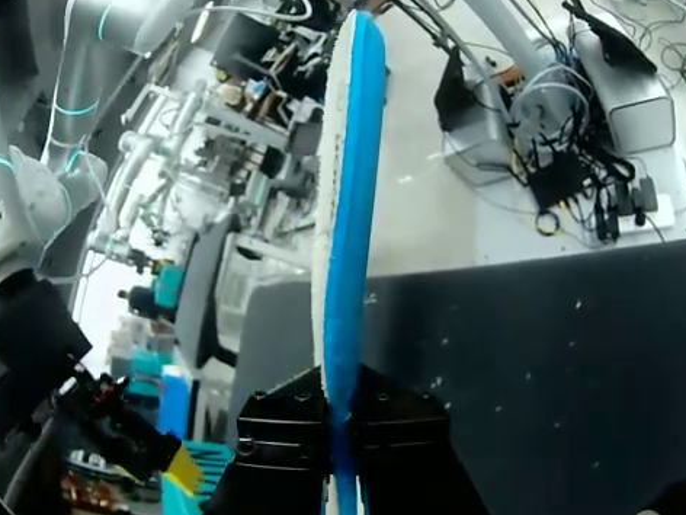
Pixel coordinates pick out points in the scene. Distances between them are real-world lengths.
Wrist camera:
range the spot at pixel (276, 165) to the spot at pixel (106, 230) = 154.2 cm
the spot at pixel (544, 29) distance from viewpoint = 69.2 cm
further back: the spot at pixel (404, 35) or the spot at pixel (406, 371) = the spot at pixel (404, 35)
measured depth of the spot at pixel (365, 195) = 7.1 cm
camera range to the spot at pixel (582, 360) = 15.8 cm
